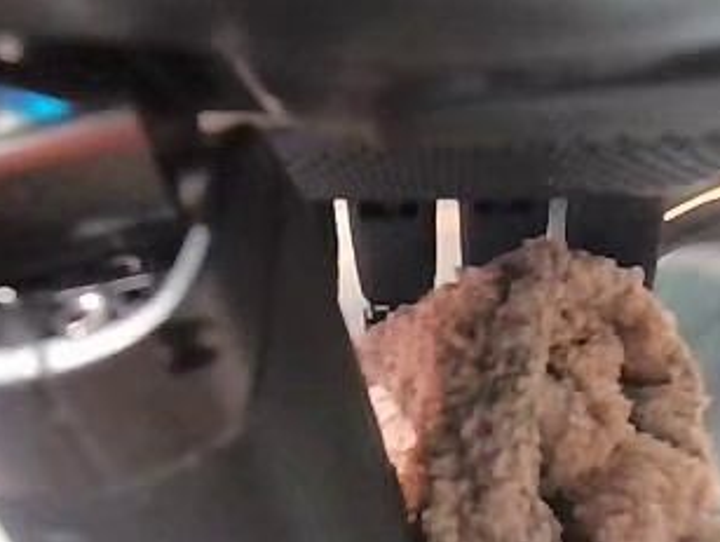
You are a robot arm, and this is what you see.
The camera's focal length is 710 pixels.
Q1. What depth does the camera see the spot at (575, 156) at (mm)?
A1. 76 millimetres.

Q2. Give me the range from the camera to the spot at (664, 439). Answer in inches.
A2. 3.8 inches.

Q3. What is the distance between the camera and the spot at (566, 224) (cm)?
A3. 11.4 centimetres.

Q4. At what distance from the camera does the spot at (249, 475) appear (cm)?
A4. 5.4 centimetres.

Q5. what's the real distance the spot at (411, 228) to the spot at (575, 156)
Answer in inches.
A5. 2.1 inches.

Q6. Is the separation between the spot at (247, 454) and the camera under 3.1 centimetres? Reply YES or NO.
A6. NO.

